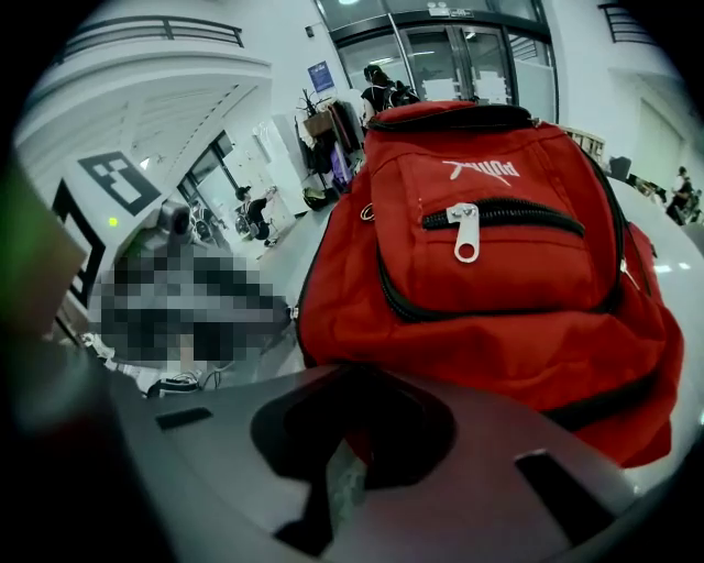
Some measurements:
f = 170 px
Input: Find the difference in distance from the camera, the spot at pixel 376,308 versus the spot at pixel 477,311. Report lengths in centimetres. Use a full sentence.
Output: The depth offset of the spot at pixel 376,308 relative to the spot at pixel 477,311 is 3.8 cm.
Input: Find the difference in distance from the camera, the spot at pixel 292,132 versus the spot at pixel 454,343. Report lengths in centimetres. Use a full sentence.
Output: The depth offset of the spot at pixel 292,132 relative to the spot at pixel 454,343 is 191.8 cm.
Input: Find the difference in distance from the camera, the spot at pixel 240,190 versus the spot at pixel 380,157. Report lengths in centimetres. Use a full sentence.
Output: The depth offset of the spot at pixel 240,190 relative to the spot at pixel 380,157 is 163.7 cm.
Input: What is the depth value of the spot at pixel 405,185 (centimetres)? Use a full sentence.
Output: The picture puts the spot at pixel 405,185 at a depth of 12.2 cm.
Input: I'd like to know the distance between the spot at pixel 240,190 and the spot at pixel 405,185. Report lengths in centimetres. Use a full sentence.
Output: The distance separating the spot at pixel 240,190 and the spot at pixel 405,185 is roughly 260.7 cm.
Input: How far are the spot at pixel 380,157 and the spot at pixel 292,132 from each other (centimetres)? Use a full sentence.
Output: The actual distance between the spot at pixel 380,157 and the spot at pixel 292,132 is close to 303.4 cm.
